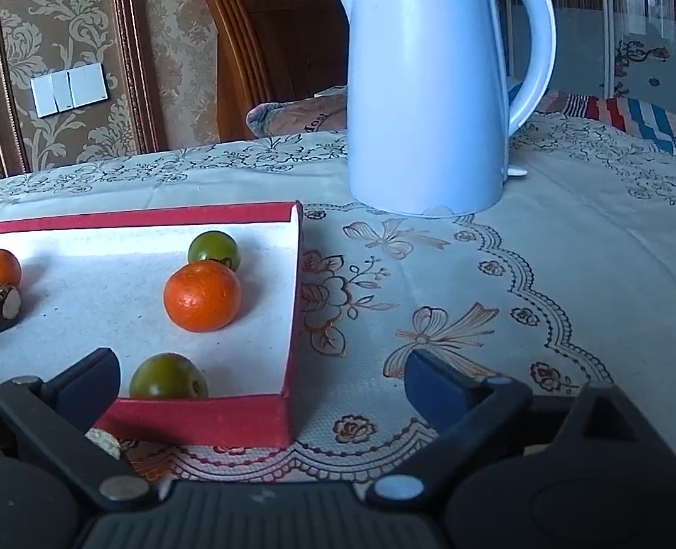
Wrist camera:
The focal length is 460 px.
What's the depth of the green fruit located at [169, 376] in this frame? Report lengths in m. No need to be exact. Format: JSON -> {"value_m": 0.18}
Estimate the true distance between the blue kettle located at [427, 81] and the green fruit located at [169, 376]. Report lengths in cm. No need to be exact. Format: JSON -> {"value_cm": 29}
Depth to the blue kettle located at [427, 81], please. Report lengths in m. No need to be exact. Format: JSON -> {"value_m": 0.35}
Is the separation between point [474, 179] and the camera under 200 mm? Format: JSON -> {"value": false}
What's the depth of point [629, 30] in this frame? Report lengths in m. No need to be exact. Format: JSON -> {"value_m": 2.54}
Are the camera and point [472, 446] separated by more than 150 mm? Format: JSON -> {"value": false}
